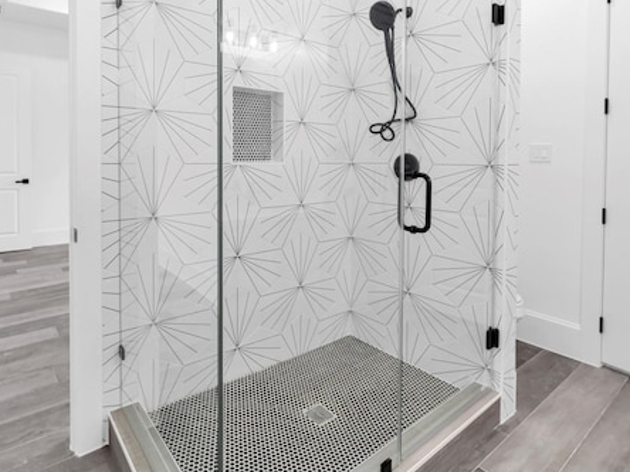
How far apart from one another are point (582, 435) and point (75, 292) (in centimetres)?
204

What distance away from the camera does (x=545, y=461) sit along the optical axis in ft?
5.30

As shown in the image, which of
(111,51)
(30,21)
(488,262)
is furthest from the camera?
(30,21)

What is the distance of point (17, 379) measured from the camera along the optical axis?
2.04 meters

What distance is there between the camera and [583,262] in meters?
2.39

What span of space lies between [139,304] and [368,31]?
1.63 meters

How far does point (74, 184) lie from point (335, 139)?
1251 mm

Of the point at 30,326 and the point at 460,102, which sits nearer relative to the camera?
the point at 460,102

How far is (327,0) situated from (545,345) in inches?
90.2

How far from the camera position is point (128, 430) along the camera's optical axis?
148 cm

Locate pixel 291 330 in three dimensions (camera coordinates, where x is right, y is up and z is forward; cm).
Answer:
(-12, -46, 205)

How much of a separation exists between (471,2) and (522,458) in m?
1.84

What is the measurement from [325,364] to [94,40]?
170 cm

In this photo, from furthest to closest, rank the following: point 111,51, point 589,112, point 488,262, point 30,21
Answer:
point 30,21, point 589,112, point 488,262, point 111,51

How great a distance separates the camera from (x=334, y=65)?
208cm

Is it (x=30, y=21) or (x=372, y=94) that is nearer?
(x=372, y=94)

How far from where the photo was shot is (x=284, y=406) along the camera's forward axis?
175 centimetres

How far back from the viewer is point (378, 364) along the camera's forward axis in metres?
2.02

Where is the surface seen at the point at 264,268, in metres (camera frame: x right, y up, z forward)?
(-0.23, -0.14, 1.85)

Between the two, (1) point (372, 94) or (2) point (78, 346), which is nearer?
(2) point (78, 346)

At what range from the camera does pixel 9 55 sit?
461cm

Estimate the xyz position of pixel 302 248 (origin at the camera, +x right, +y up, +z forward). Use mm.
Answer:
(-66, -60, 2081)

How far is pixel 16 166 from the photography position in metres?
4.73
